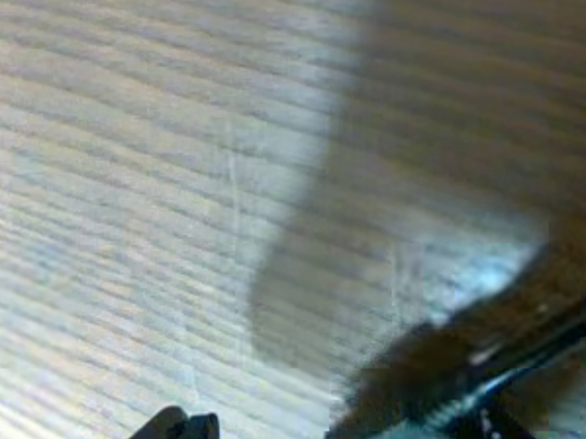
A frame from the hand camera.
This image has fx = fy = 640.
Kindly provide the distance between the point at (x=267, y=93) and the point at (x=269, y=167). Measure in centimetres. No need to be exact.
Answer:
1 centimetre
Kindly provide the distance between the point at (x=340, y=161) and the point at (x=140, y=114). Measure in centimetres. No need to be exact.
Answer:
3 centimetres
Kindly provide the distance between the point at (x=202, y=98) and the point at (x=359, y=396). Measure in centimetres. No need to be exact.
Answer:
5 centimetres
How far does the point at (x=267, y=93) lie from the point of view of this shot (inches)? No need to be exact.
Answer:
3 inches
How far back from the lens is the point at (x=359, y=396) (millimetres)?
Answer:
100 millimetres
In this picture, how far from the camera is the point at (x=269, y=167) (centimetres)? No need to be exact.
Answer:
9 centimetres
